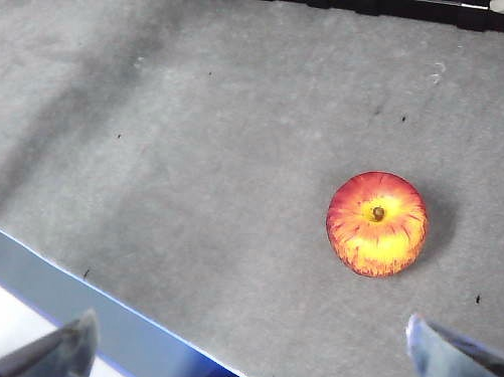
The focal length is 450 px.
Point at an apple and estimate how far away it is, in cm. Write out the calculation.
Location: (376, 215)
Opposite edges: (353, 269), (399, 177)
Apparent size = √((399 - 353)² + (269 - 177)²) = 103 px
Physical size ≈ 7.1 cm
Distance = focal length × physical size / apparent size = 450 × 7.1 / 103 = 31.0 cm
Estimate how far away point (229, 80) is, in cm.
48.0
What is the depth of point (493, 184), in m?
0.35
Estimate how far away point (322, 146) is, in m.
0.41
